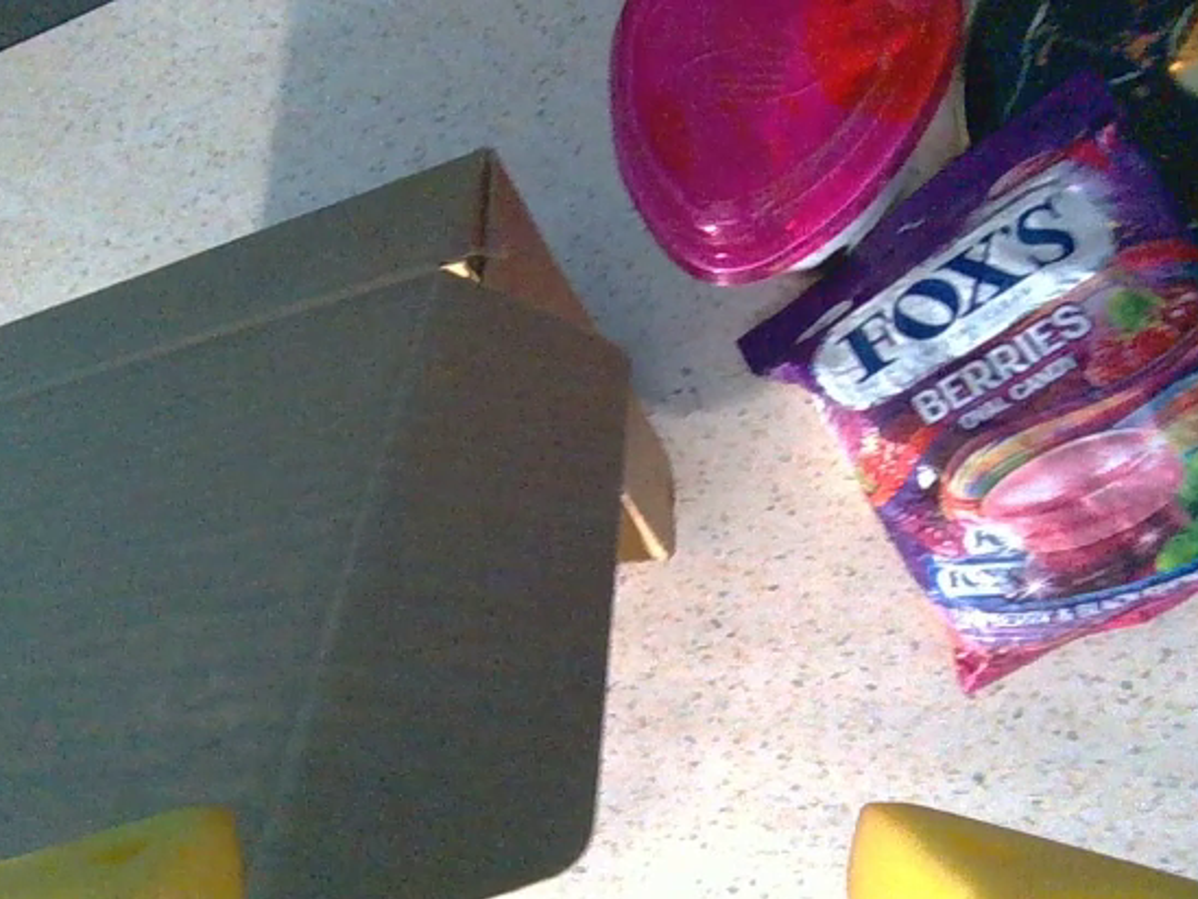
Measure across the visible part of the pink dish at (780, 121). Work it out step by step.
Real size ≈ 8.6 cm
Edges: (614, 142), (917, 142)
Size in pixels = 917 - 614 = 303 px
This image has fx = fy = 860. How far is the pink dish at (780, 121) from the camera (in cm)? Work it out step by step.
Distance = focal length * real size / size in pixels = 860 * 8.6 / 303 = 24.4 cm
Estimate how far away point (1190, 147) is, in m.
0.26
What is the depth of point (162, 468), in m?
0.20
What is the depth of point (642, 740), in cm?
37.5
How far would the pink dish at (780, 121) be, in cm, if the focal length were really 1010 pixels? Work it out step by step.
Distance = focal length * real size / size in pixels = 1010 * 8.6 / 303 = 28.7 cm
